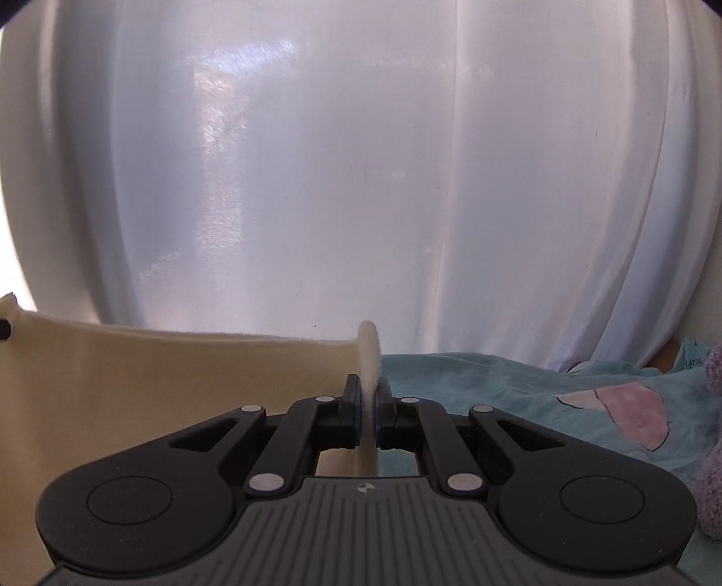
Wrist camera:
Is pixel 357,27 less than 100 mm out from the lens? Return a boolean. False
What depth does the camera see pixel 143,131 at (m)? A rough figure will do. 0.22 m
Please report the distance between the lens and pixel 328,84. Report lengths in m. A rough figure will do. 0.23 m
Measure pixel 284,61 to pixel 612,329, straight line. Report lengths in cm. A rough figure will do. 52 cm
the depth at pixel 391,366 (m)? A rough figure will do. 0.32 m
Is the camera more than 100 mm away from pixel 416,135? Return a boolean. True
